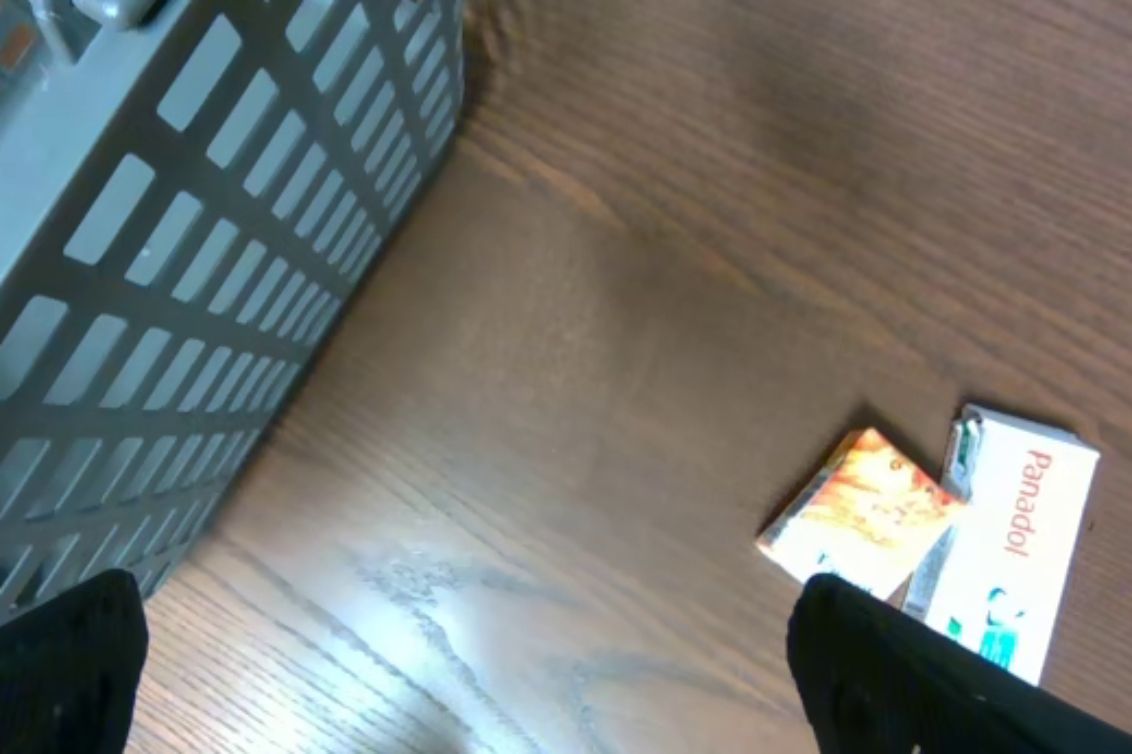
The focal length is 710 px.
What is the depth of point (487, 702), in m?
0.358
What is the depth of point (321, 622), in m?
0.375
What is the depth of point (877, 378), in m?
0.351
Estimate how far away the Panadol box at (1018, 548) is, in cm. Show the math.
Physical size ≈ 5.3 cm
Endpoints: (950, 529), (1067, 562)
Size in the image = √((1067 - 950)² + (562 - 529)²) = 122 px
Depth = focal length × physical size / size in the image = 710 × 5.3 / 122 = 30.8 cm
